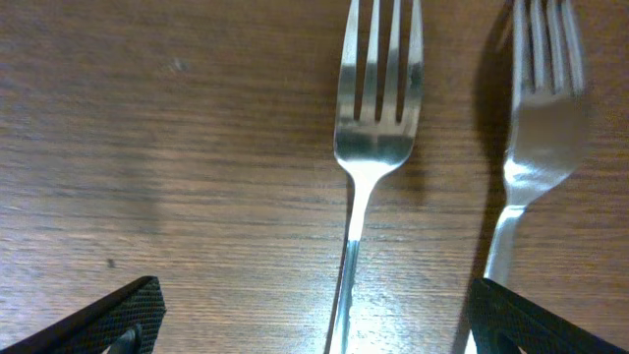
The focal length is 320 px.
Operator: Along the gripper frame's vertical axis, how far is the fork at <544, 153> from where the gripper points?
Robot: Move the gripper 1.4 in up.
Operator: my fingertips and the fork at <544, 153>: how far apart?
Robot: My estimate: 3.3 in.
